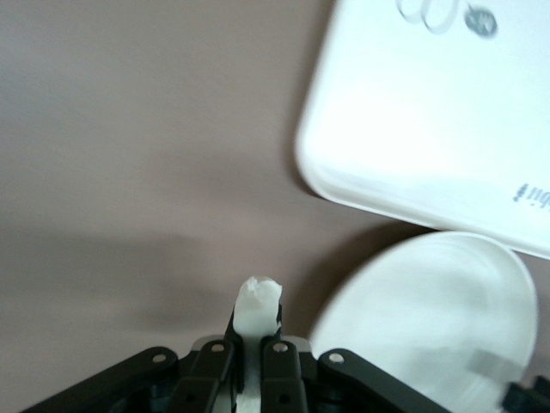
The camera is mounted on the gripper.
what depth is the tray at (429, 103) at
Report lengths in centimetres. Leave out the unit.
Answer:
21.8
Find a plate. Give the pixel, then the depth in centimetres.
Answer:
(438, 319), 26.3 centimeters
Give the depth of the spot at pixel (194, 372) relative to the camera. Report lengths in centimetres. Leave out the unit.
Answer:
10.2
